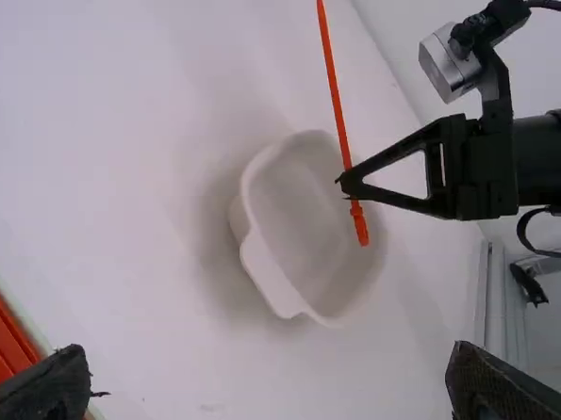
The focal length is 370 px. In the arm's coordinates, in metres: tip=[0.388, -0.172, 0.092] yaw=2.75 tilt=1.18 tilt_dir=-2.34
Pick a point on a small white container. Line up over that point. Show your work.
Small white container: at (304, 258)
Spot straight below the gripper: (96, 410)
Gap right in the image ≈ 0.154 m
Gap up in the image ≈ 0.137 m
Image right, in the arm's axes = (cos(yaw), sin(yaw)) = (cos(2.75), sin(2.75)) = (-0.924, 0.382)
Image up, in the arm's axes = (-sin(yaw), cos(yaw)) = (-0.382, -0.924)
Move = gap right × image right + gap up × image up = 0.154 × (-0.924, 0.382) + 0.137 × (-0.382, -0.924) = (-0.195, -0.068) m
Target = tip + move = (0.388, -0.172) + (-0.195, -0.068) = (0.193, -0.240) m
Distance to move = √((-0.195)² + (-0.068)²) = 0.207 m
Lined up before moving (within 0.02 m)? 0.207 ≥ 0.02, so no
